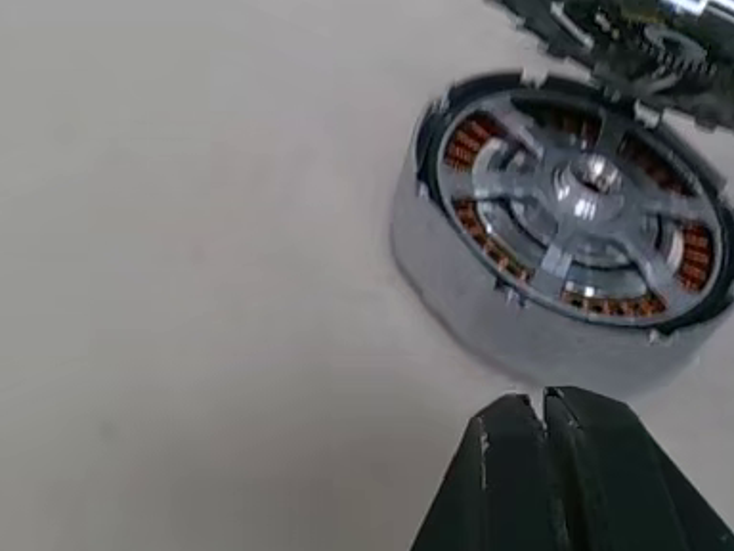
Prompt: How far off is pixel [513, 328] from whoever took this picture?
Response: 16.0 centimeters

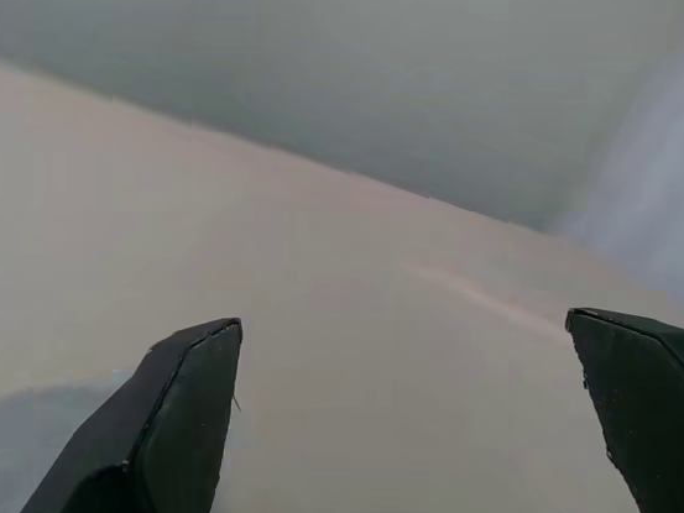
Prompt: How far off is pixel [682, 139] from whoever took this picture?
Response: 89.4 centimeters

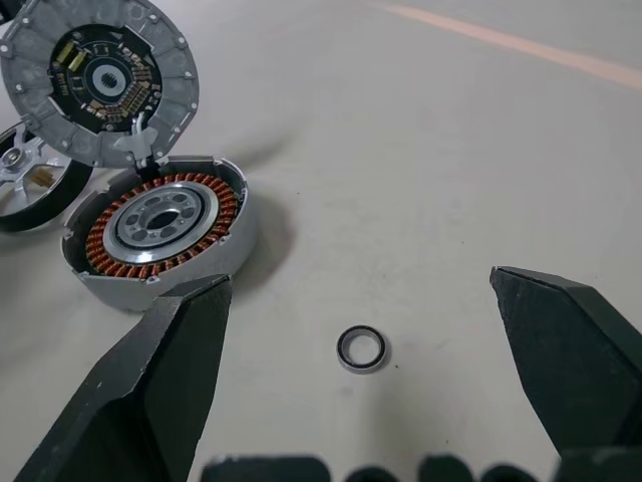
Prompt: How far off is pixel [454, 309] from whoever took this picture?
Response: 17.2 centimeters

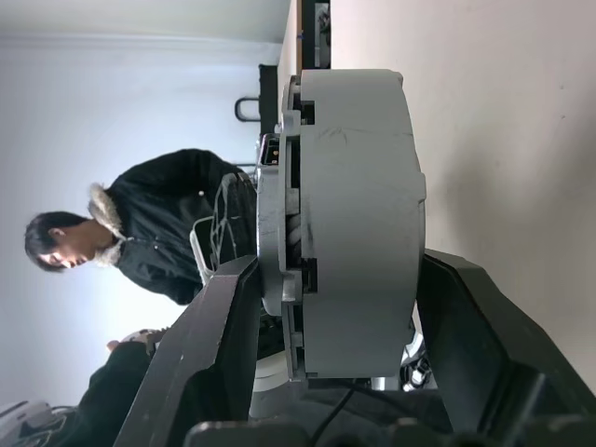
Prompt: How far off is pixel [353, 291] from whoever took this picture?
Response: 8.3 centimeters

